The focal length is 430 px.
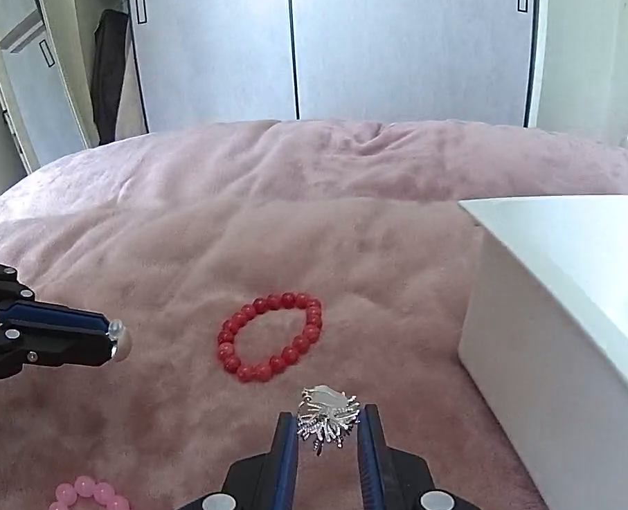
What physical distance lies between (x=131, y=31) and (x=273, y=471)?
1.878 meters

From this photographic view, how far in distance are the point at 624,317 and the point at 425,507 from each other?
0.917 ft

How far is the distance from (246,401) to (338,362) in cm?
5.7

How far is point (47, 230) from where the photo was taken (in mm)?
367

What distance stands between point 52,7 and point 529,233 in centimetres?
189.7

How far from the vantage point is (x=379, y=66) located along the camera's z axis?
4.865 feet

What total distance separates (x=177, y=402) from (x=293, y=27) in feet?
5.054

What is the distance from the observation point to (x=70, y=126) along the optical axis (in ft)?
5.148

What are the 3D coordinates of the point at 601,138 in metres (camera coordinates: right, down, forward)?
(1.682, -0.761, 2.047)

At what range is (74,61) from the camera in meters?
1.462

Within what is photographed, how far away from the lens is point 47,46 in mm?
1449

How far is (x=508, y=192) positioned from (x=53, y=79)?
1889mm

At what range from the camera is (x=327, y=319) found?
0.868ft

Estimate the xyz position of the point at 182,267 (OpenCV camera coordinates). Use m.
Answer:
(-0.100, 0.008, 0.313)

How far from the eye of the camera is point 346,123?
0.529 meters

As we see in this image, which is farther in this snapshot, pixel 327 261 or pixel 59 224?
pixel 59 224

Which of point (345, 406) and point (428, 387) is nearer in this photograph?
point (345, 406)

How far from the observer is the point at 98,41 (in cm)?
152.2

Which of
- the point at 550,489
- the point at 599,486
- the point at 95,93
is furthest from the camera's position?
the point at 95,93

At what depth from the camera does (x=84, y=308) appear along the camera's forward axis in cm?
27.1

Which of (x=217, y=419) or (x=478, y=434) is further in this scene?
(x=217, y=419)

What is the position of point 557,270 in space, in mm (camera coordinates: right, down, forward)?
(91, 4, 141)

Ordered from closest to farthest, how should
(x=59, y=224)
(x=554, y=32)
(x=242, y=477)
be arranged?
(x=242, y=477) → (x=59, y=224) → (x=554, y=32)
